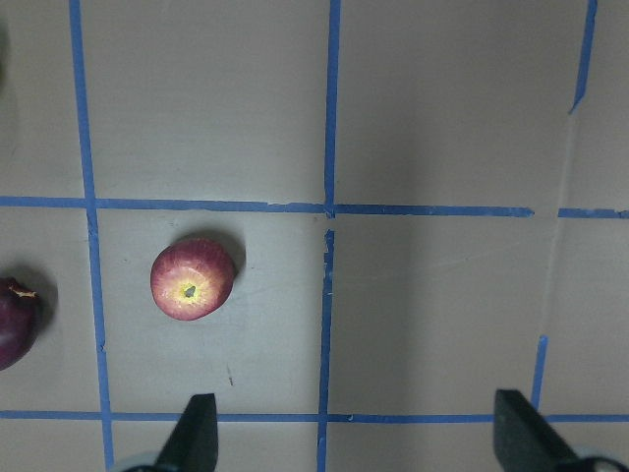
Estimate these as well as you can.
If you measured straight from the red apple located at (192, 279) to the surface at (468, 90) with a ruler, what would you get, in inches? 12.4 in
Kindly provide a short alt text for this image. A red apple rests on a pale surface divided by blue tape lines.
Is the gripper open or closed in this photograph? The gripper is open.
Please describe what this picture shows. The picture shows a red apple and a partly visible dark purple, rounded object on a pale surface marked with a grid of blue tape, with two dark gripper fingers at the bottom edge.
